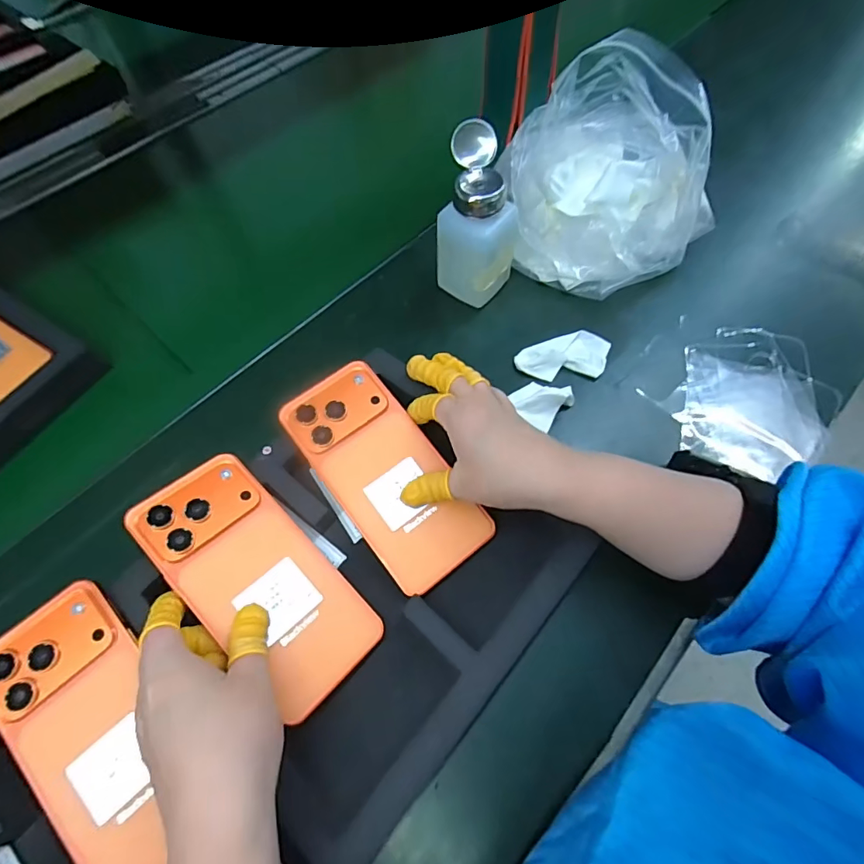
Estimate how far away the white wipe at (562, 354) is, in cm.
39.4
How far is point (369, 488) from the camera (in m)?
0.324
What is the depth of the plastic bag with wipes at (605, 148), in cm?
38.9
